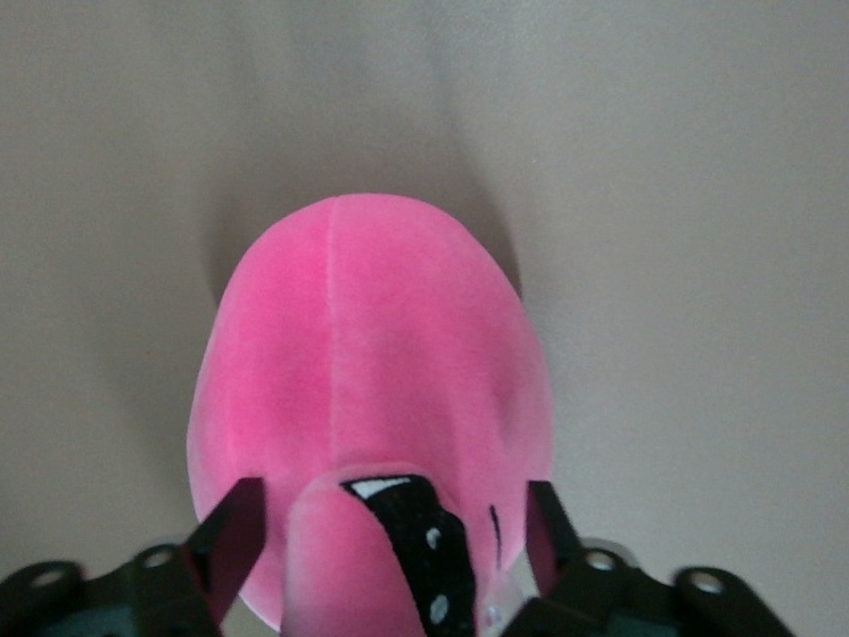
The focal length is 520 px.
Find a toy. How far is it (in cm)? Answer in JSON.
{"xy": [399, 532], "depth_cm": 12.7}
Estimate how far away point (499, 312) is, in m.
0.174
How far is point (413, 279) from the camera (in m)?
0.161
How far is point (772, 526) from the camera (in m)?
0.306
